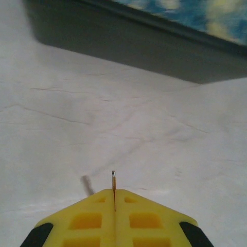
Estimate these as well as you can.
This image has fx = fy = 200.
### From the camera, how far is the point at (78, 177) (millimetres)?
175 millimetres.

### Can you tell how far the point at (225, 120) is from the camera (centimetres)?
22.2 centimetres.

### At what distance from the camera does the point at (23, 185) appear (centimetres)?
16.1 centimetres.

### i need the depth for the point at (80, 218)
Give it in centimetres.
7.0 centimetres.

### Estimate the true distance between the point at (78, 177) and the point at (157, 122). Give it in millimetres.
89 millimetres.

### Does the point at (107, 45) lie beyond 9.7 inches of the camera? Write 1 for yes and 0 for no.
0

